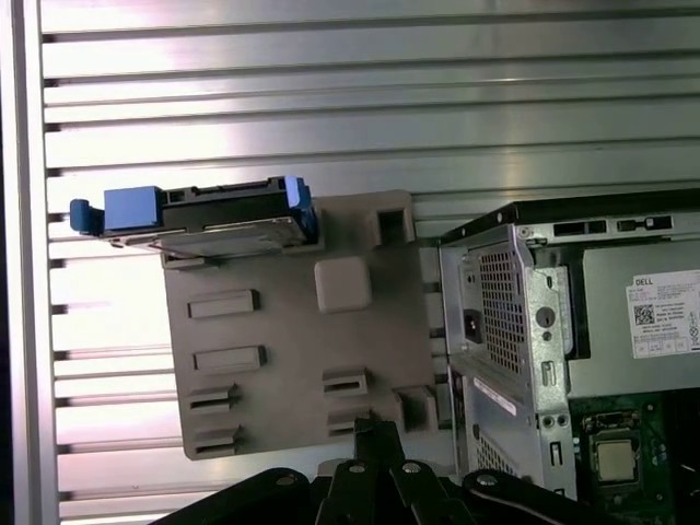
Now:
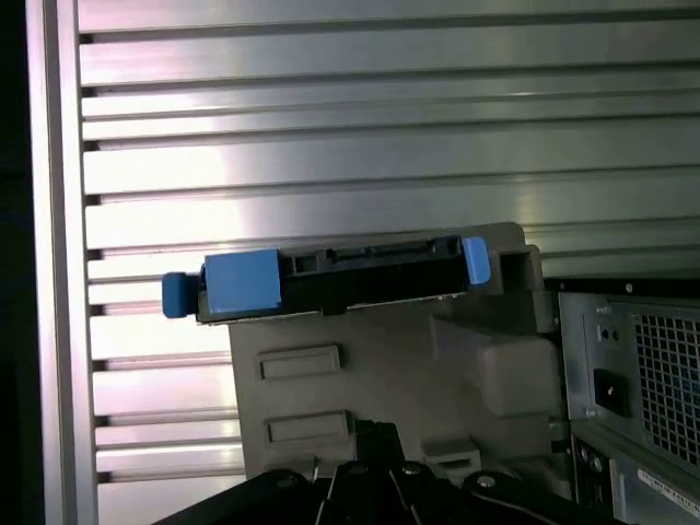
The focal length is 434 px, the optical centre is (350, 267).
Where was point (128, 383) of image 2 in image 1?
[82, 324]
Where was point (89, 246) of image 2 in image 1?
[50, 211]
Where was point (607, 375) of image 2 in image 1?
[470, 313]
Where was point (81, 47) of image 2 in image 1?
[44, 45]
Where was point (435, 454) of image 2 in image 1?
[328, 378]
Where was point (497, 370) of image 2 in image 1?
[321, 277]
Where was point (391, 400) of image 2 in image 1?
[298, 337]
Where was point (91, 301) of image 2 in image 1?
[51, 256]
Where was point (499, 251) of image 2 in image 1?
[377, 209]
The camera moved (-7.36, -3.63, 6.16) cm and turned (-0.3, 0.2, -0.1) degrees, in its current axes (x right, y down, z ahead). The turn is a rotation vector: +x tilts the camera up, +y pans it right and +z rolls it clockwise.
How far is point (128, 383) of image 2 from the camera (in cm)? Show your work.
Match in image 1: (82, 324)
Lens distortion: small
Without the rotation = (82, 324) rotated by (0.3, -0.2, 0.1) degrees = (80, 321)
Shift in y = 321 − 383 = -62 px
Pixels from centre = 321 − 267 = 54 px
Depth = (focal length × move down − pixels from centre × move ahead) ÷ shift = (434 × (-3.63) − 54 × 6.16) ÷ (-62) = (-1575.42 − 332.64) ÷ (-62) = -1908.06 ÷ (-62) = 30.8 cm
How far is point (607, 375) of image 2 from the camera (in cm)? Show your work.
Match in image 1: (470, 313)
Lens distortion: small
Without the rotation = (470, 313) rotated by (0.3, -0.2, 0.1) degrees = (468, 311)
Shift in x = 468 − 607 = -139 px
Pixels from centre = 468 − 350 = 118 px
Depth = (focal length × move right − pixels from centre × move ahead) ÷ shift = (434 × (-7.36) − 118 × 6.16) ÷ (-139) = (-3194.24 − 726.88) ÷ (-139) = -3921.12 ÷ (-139) = 28.2 cm
